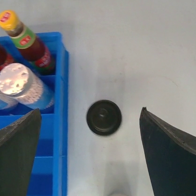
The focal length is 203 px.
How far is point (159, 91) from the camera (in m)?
0.453
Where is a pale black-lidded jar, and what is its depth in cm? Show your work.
Position in the image: (103, 117)
Endpoints: (86, 117), (121, 117)
Apparent size = 121 - 86 = 35 px
Physical size ≈ 6.0 cm
Depth = focal length · physical size / apparent size = 203 · 6.0 / 35 = 34.8 cm
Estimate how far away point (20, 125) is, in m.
0.109
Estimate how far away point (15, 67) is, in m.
0.338
